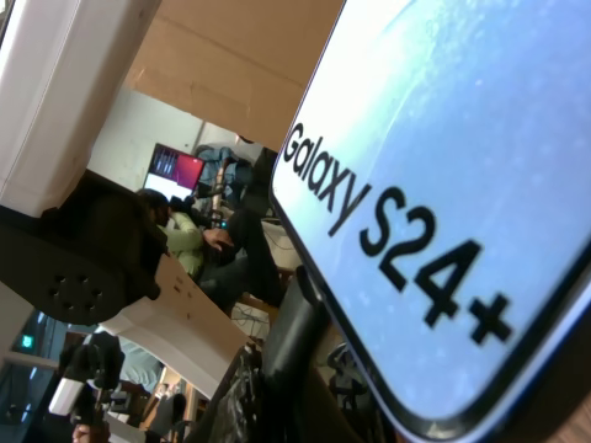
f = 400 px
Prompt: Give the depth of the spot at pixel (170, 284) relative to the camera.
Response: It's 12.2 inches away.

Prompt: Figure out the depth difference between the spot at pixel (211, 383) and the closer spot at pixel (403, 240)
Response: The gap is 11.9 inches.

Prompt: Please tell me the depth of the spot at pixel (222, 25) as seen from the camera.
Response: Looks like 28.4 inches.

Prompt: What's the camera's distance to the spot at pixel (297, 63)?
Response: 29.9 inches or so.

Prompt: Estimate the extra distance from the camera to the spot at pixel (169, 396) compared with the spot at pixel (301, 47).
Response: The gap is 37.0 inches.

Prompt: how far the spot at pixel (169, 396) from the spot at pixel (297, 63)
Response: About 59.1 inches.

